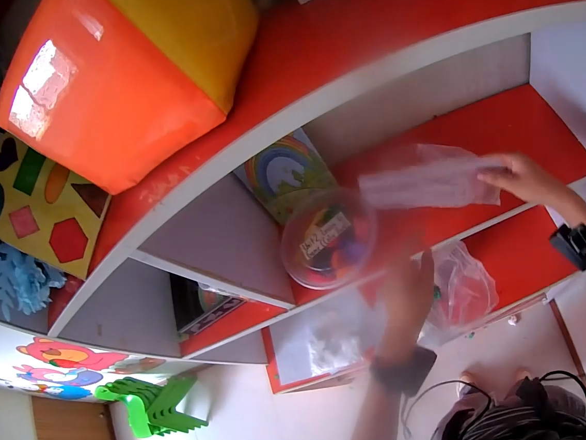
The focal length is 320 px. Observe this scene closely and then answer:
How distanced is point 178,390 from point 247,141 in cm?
237.4

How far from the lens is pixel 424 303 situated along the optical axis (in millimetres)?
335

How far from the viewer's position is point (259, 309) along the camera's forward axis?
2.054 feet

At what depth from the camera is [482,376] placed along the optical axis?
103.6 centimetres

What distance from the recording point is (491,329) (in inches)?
43.63

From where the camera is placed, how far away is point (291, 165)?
575 mm

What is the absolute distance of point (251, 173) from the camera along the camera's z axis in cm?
58.4

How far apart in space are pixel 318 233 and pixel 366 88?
0.327 metres

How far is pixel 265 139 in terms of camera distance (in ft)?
0.788

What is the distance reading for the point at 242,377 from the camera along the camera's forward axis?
191.8cm

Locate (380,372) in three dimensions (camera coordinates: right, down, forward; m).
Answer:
(0.098, 0.184, 0.341)

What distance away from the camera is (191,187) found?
0.880ft

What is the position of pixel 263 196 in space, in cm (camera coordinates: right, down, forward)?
(-5.8, -4.7, 62.4)

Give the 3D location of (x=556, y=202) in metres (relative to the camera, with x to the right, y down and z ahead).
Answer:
(0.304, -0.033, 0.280)
